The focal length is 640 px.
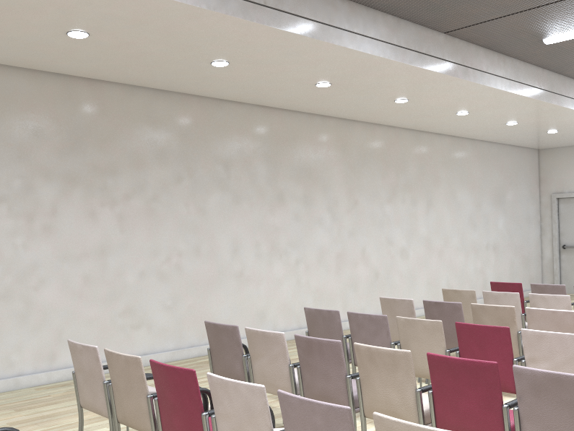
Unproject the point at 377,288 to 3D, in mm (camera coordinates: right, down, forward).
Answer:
(1592, 1280, 11294)

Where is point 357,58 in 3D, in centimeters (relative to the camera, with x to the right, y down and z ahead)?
(77, -171, 704)

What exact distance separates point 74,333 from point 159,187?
212cm

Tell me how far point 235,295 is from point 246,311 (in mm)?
320

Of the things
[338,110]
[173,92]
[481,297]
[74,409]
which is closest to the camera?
[74,409]

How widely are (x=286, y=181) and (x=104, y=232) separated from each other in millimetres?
3175

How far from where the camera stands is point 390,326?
7.11m

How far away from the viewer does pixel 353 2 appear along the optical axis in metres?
6.69

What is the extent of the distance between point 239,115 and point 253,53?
8.35 ft

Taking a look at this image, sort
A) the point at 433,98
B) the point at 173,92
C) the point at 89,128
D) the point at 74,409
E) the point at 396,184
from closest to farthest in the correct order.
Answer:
the point at 74,409, the point at 89,128, the point at 173,92, the point at 433,98, the point at 396,184

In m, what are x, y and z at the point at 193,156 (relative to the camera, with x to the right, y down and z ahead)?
(-1.26, -0.80, 8.58)

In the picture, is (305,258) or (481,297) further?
(481,297)

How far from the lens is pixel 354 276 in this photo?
10.9 meters

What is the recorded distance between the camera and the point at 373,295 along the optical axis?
1120cm

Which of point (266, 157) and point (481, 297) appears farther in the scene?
point (481, 297)

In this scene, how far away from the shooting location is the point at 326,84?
321 inches

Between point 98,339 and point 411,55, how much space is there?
16.2ft

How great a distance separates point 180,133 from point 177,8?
3.26 metres

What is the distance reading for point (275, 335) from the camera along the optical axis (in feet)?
15.6

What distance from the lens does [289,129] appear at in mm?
9881

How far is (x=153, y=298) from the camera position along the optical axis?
8061 millimetres

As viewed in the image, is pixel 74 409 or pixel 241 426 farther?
pixel 74 409

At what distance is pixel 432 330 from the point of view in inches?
207
